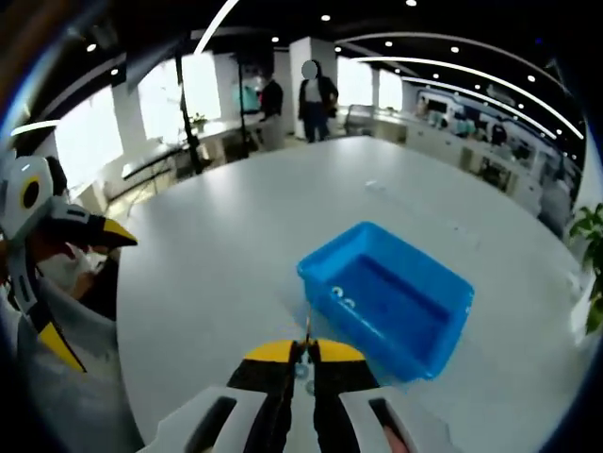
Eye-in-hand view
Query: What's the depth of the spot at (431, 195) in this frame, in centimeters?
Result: about 43.5 centimeters
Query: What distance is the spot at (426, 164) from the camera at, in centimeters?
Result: about 63.7 centimeters
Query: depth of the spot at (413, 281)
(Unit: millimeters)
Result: about 224 millimeters
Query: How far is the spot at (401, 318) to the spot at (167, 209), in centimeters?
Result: about 55.0 centimeters
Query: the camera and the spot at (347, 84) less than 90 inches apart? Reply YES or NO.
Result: NO
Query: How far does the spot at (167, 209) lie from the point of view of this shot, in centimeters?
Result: about 43.0 centimeters
